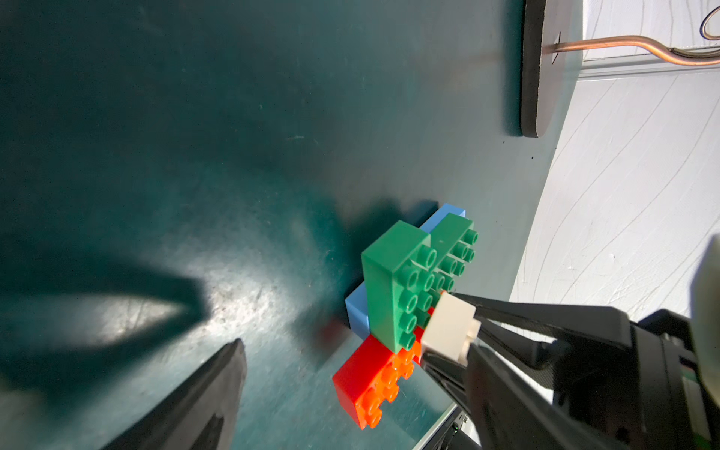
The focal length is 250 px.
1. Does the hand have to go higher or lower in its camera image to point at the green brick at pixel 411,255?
up
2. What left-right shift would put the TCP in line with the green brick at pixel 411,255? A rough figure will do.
right by 24 mm
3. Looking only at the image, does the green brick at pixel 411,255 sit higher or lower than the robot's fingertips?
higher
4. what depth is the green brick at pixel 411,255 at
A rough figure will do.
113 mm
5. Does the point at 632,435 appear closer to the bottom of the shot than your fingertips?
yes
